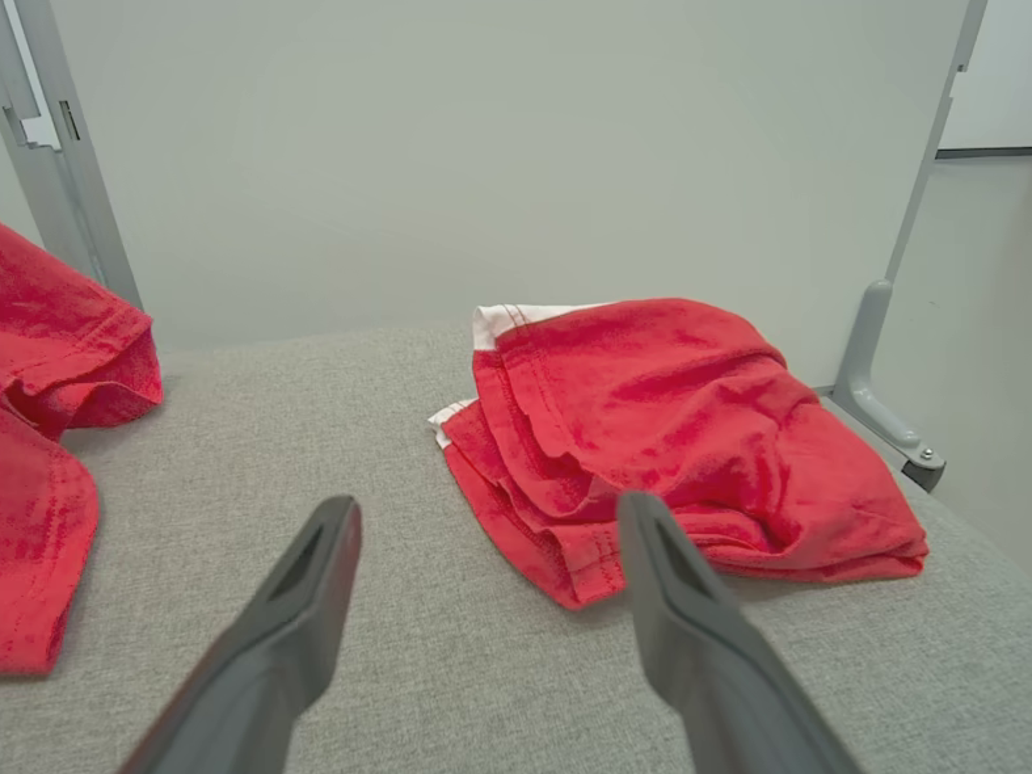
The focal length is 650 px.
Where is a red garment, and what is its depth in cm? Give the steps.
Location: (643, 396)
Edges: (449, 466), (846, 428)
Span in the image = √((846 − 449)² + (466 − 428)²) = 399 px
Physical span ≈ 18.1 cm
Depth = focal length × physical span / span in the image = 650 × 18.1 / 399 = 29.5 cm
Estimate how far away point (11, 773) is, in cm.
18.9
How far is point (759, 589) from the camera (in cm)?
24.9
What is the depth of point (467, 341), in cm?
44.2
